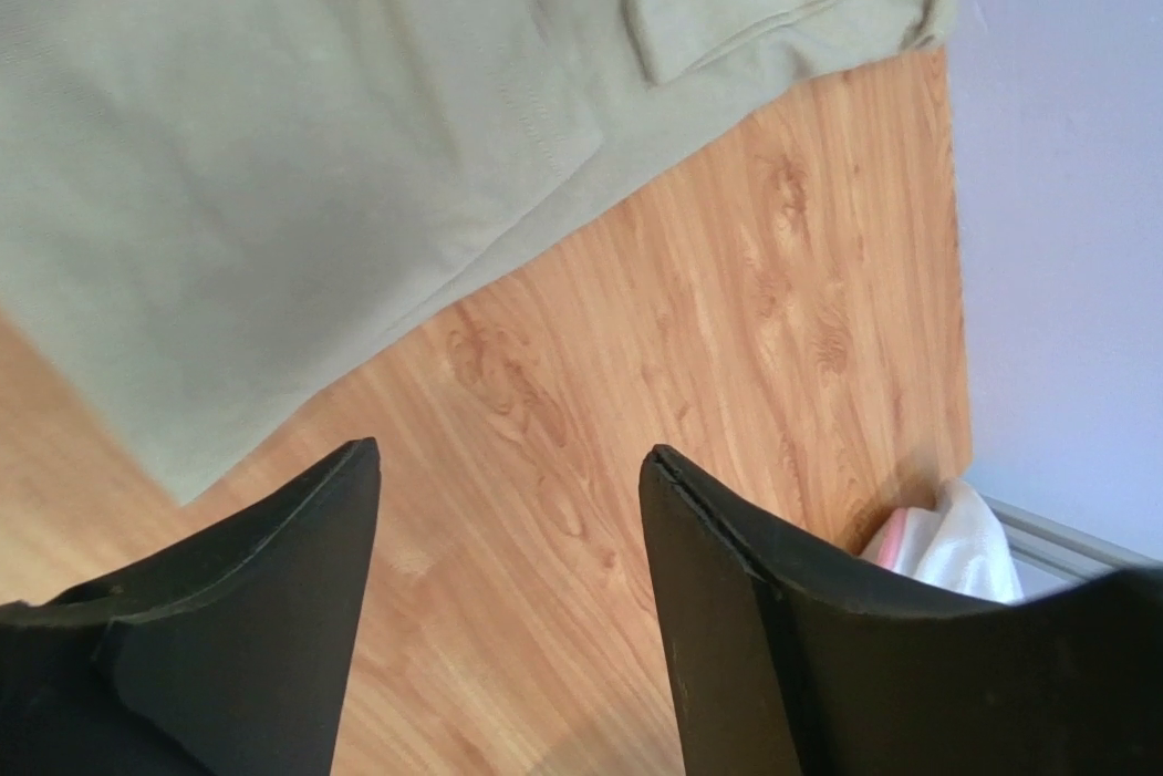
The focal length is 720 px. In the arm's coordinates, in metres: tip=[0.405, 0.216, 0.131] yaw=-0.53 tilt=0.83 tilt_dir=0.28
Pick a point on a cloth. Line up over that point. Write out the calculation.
Cloth: at (226, 168)
Going straight down, the gripper lands at: (303, 343)
Offset right in the picture ~ -0.018 m
Offset up in the picture ~ 0.057 m
Picture right, in the arm's axes = (cos(yaw), sin(yaw)) = (cos(-0.53), sin(-0.53)) = (0.863, -0.506)
Picture up, in the arm's axes = (-sin(yaw), cos(yaw)) = (0.506, 0.863)
Move = offset right * picture right + offset up * picture up = -0.018 * (0.863, -0.506) + 0.057 * (0.506, 0.863) = (0.013, 0.058) m
Goal = tip + move = (0.405, 0.216) + (0.013, 0.058) = (0.418, 0.274) m
Length of the move = sqrt(0.013**2 + 0.058**2) = 0.059 m
Lined up already (within 0.02 m)? 0.059 >= 0.02, so no
